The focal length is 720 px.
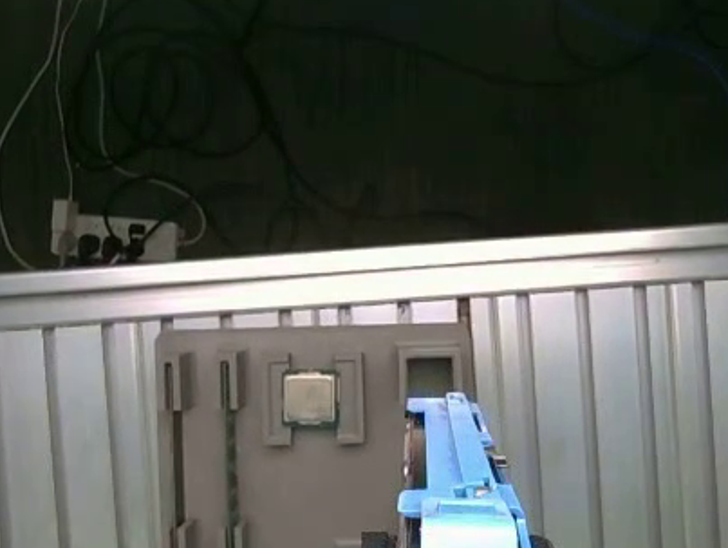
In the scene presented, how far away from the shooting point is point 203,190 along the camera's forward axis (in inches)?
53.01

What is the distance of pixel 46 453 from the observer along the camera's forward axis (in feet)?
1.621

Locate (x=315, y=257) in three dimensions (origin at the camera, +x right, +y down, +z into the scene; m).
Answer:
(-0.032, -0.011, 0.484)

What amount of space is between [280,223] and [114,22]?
484 millimetres

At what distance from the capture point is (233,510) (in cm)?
47.1

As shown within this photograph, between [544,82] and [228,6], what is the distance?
601 mm

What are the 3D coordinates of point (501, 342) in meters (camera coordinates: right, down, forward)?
(0.093, 0.046, 0.477)

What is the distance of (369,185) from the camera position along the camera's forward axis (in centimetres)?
132.7

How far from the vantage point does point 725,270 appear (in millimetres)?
467

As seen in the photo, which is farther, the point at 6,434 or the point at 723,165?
the point at 723,165

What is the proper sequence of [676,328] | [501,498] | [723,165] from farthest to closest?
[723,165] > [676,328] > [501,498]

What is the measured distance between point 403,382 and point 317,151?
932mm

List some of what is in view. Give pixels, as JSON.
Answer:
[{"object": "disk", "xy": [414, 471]}]

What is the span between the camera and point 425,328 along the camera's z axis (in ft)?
1.549

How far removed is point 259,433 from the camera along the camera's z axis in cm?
47.4

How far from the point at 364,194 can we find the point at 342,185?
43 mm

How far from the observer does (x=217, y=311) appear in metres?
0.488

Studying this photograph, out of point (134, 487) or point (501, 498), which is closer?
point (501, 498)
